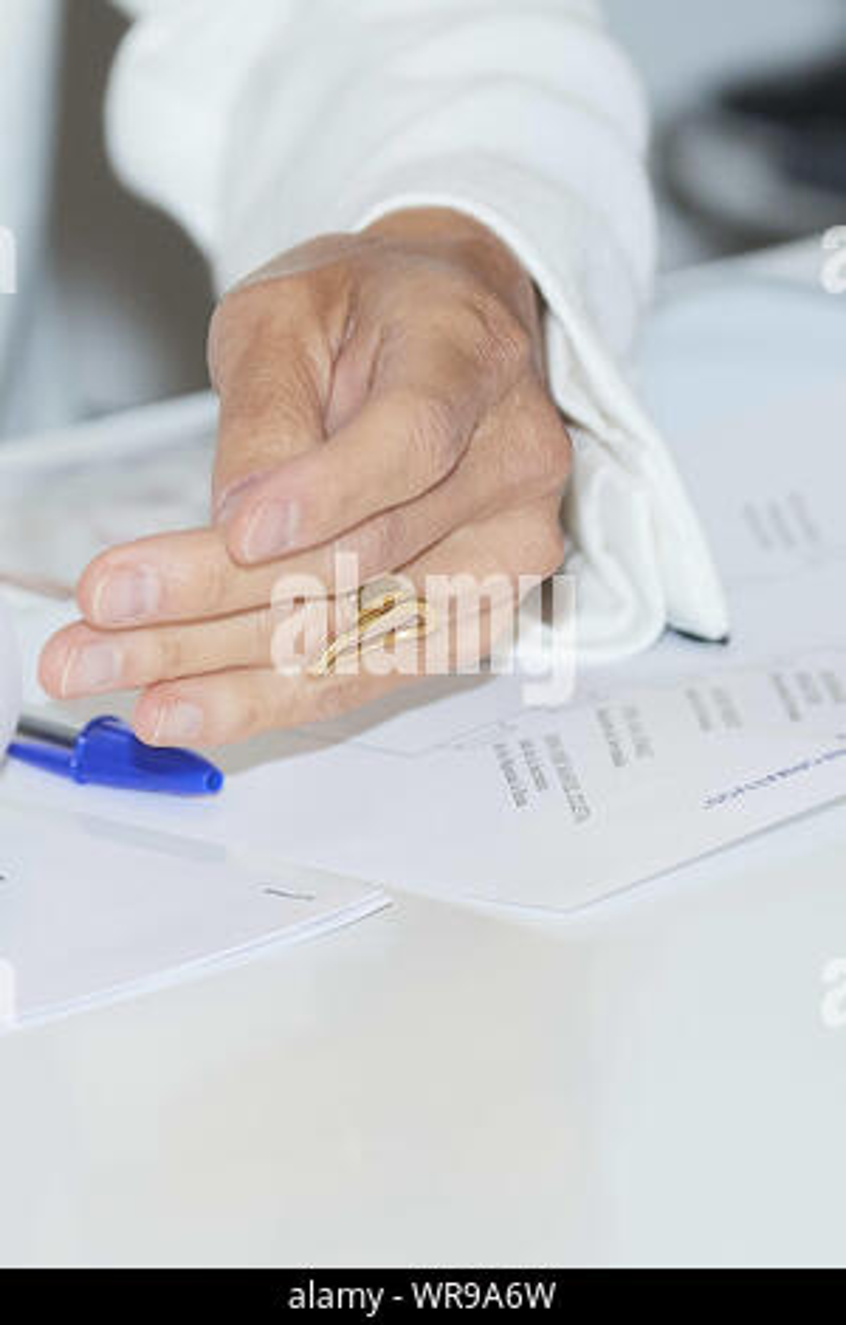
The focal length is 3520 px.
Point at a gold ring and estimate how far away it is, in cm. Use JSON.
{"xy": [379, 624], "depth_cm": 66.5}
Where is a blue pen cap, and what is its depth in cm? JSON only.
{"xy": [139, 762], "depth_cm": 67.1}
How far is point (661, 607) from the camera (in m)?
0.742
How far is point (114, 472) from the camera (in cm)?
82.7
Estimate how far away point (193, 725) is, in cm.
64.7
